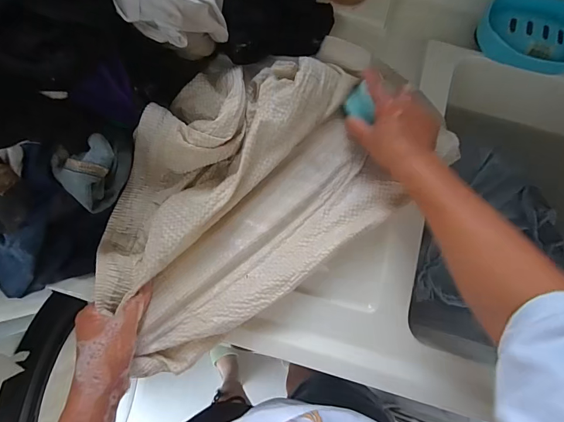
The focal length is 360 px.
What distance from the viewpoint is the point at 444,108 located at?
0.529m

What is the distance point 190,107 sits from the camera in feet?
1.431

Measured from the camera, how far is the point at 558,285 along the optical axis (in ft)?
0.992

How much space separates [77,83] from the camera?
0.357 metres

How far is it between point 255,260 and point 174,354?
142 millimetres

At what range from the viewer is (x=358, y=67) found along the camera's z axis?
1.660 feet

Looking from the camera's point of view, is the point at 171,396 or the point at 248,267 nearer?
the point at 248,267

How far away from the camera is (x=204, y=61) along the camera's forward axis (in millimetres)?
491

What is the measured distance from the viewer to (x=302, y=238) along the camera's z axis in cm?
45.8

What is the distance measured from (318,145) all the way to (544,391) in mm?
342

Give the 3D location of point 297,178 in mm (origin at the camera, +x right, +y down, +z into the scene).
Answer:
(18, -44, 482)

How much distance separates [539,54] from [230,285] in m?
0.543

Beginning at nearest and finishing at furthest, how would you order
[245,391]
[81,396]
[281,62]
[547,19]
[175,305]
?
[81,396] → [175,305] → [281,62] → [547,19] → [245,391]

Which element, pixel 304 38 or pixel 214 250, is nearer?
pixel 214 250

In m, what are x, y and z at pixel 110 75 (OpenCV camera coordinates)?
(-0.194, -0.153, 0.379)

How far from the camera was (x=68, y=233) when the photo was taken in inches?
16.34

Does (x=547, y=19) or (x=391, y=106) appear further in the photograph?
(x=547, y=19)

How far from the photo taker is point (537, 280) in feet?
1.026

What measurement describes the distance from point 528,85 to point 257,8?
43.6cm

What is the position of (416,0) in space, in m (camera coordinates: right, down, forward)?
(0.205, -0.327, 0.553)

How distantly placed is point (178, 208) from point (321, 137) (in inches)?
8.77

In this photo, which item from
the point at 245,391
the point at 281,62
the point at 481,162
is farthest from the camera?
the point at 245,391

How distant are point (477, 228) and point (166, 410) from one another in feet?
3.803
